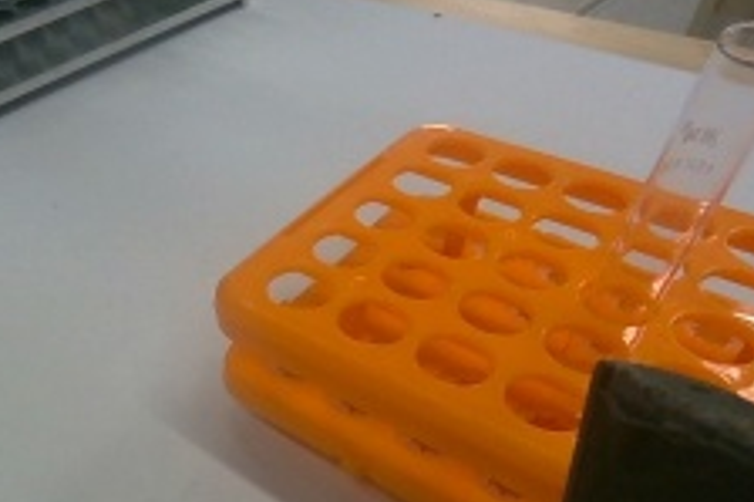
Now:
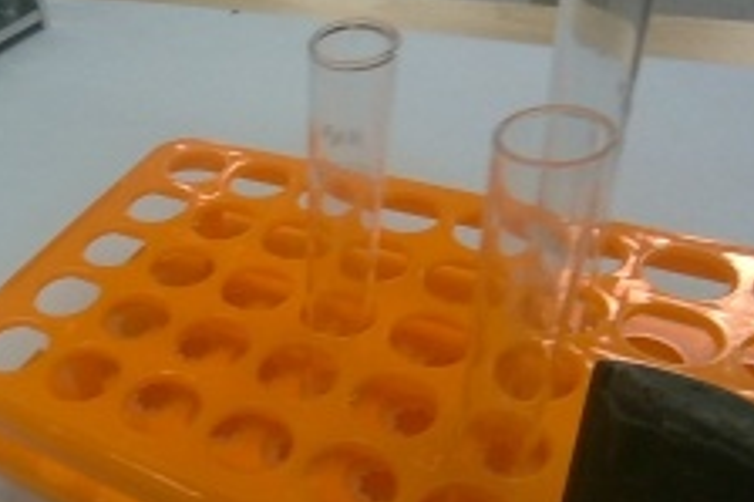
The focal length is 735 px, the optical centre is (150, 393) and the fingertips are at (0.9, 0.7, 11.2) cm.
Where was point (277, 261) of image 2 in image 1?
[550, 247]
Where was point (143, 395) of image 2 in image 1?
[431, 348]
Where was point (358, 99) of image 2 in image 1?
[750, 95]
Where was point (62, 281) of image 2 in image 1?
[336, 237]
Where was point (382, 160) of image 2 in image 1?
[739, 160]
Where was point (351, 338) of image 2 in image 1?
[637, 327]
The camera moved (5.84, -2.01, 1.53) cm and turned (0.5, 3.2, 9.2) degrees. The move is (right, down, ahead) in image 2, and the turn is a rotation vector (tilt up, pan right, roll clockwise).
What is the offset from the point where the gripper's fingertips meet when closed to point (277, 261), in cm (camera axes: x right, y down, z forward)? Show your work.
Same point in image 1: (550, 247)
Lens distortion: small
Without the rotation = (550, 247) rotated by (-0.5, -3.2, -9.2) degrees = (471, 200)
Shift in x = 471 - 277 = 194 px
Pixels from centre = 471 - 150 = 321 px
Depth = (focal length * move right - pixels from centre * move ahead) / shift = (735 * 5.84 - 321 * 1.53) / 194 = (4292.4 - 491.13) / 194 = 3801.27 / 194 = 19.6 cm
Right of the camera = (x - centre x) * depth / focal length = (277 - 150) * 19.6 / 735 = 3.4 cm
Down from the camera = (y - centre y) * depth / focal length = (261 - 393) * 19.6 / 735 = -3.5 cm
Offset = (right, down, depth) - fingertips = (3.4, -3.5, 19.6) - (0.9, 0.7, 11.2) = (2.5, -4.2, 8.4) cm
Would closing now pinch that exact spot? no
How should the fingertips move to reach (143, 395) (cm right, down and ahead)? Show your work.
Same point in image 1: (431, 348)
Lens distortion: small
Without the rotation = (431, 348) rotated by (-0.5, -3.2, -9.2) degrees = (375, 315)
Shift in x = 375 - 143 = 232 px
Pixels from centre = 375 - 150 = 225 px
Depth = (focal length * move right - pixels from centre * move ahead) / shift = (735 * 5.84 - 225 * 1.53) / 232 = (4292.4 - 344.25) / 232 = 3948.15 / 232 = 17.0 cm
Right of the camera = (x - centre x) * depth / focal length = (143 - 150) * 17.0 / 735 = -0.2 cm
Down from the camera = (y - centre y) * depth / focal length = (395 - 393) * 17.0 / 735 = 0.0 cm
Offset = (right, down, depth) - fingertips = (-0.2, 0.0, 17.0) - (0.9, 0.7, 11.2) = (-1.1, -0.7, 5.8) cm
Would closing now pinch that exact spot? no
